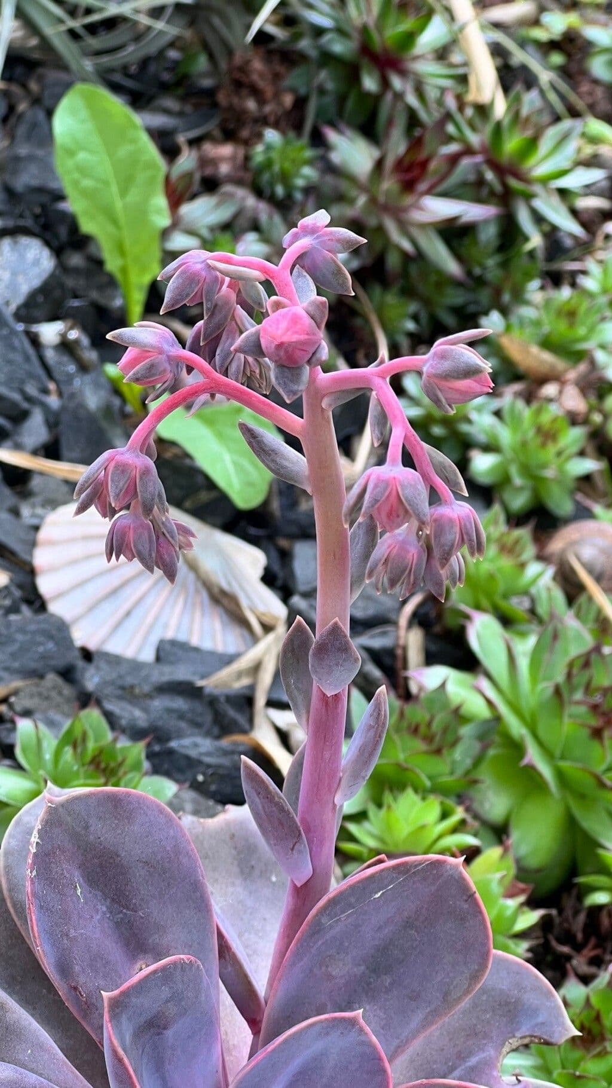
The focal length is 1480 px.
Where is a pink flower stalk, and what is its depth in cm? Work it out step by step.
Position in the image: (318, 472)
Endpoints: (291, 231), (311, 1079)
Size in the image = √((311 − 291)² + (1079 − 231)²) = 848 px
True size ≈ 20.0 cm
Distance from the camera = focal length × true size ÷ size in the image = 1480 × 20.0 ÷ 848 = 34.9 cm
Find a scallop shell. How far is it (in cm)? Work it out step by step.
Position in the image: (147, 598)
Endpoints: (34, 568), (284, 611)
Size in the image = √((284 − 34)² + (611 − 568)²) = 254 px
True size ≈ 10.1 cm
Distance from the camera = focal length × true size ÷ size in the image = 1480 × 10.1 ÷ 254 = 58.9 cm
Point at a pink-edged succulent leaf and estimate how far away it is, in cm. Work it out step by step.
Position in the image: (240, 903)
Endpoints: (233, 807), (233, 1075)
Size in the image = 1075 − 807 = 268 px
True size ≈ 7.7 cm
Distance from the camera = focal length × true size ÷ size in the image = 1480 × 7.7 ÷ 268 = 42.5 cm
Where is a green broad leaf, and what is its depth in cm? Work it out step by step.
Position in the image: (112, 185)
Endpoints: (82, 83), (140, 315)
Size in the image = √((140 − 82)² + (315 − 83)²) = 239 px
True size ≈ 10.5 cm
Distance from the camera = focal length × true size ÷ size in the image = 1480 × 10.5 ÷ 239 = 65.0 cm
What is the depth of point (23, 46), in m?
0.74
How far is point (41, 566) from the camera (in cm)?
57.9
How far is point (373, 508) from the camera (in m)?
0.34
